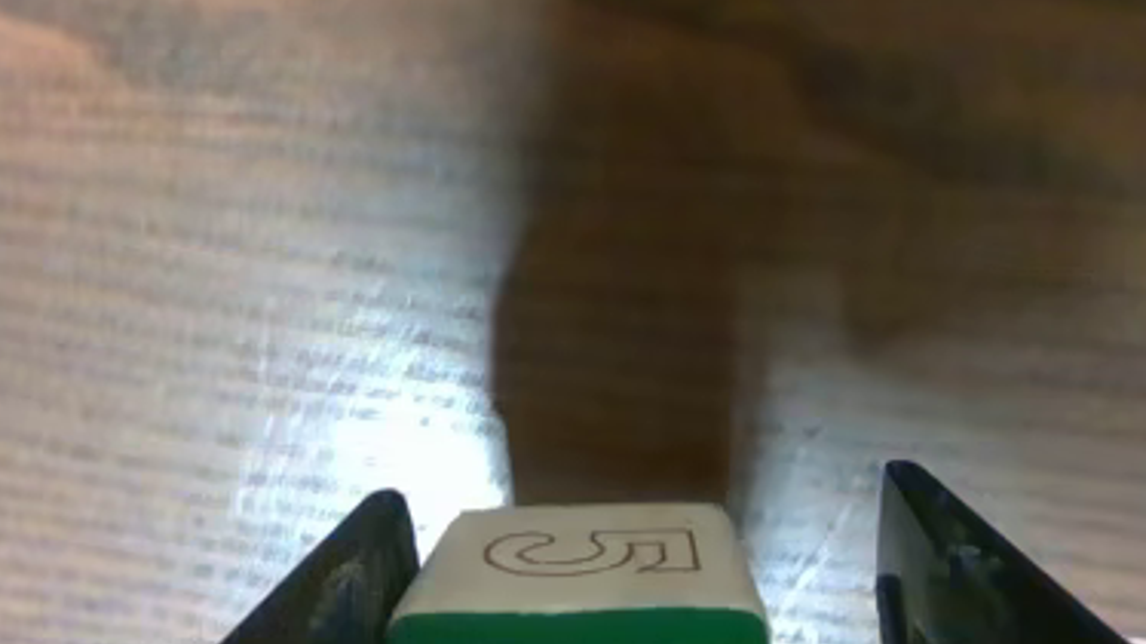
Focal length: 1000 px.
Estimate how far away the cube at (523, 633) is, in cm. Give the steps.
Physical span ≈ 2.7 cm
Opposite edges: (390, 633), (767, 633)
Span in the image = 767 − 390 = 377 px
Distance from the camera = focal length × physical span ÷ span in the image = 1000 × 2.7 ÷ 377 = 7.2 cm
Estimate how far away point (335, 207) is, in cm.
11.5
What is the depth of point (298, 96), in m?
0.113
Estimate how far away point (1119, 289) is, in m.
0.110
